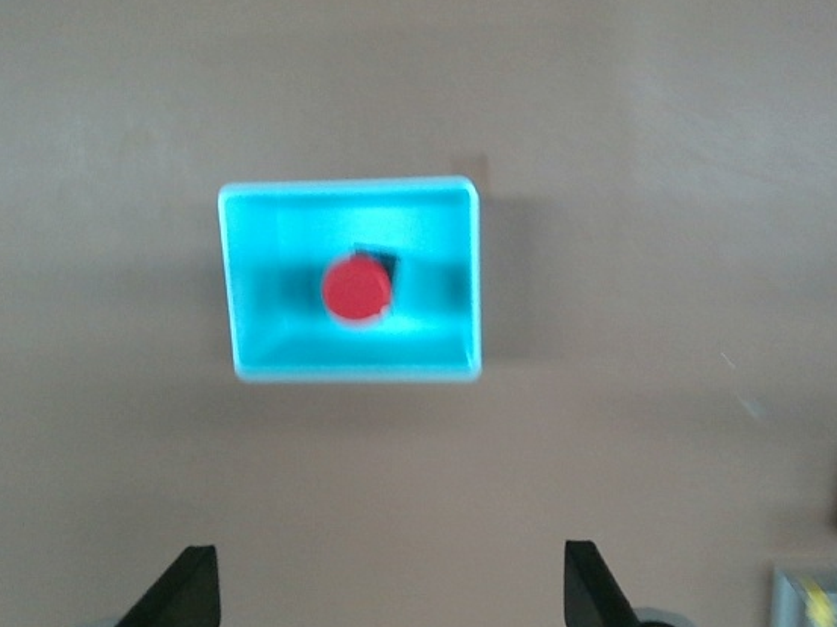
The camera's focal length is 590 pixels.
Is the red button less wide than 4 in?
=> Yes
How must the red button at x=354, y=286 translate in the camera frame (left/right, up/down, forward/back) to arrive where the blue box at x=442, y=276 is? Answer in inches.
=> 2 in right / 1 in up / 3 in forward
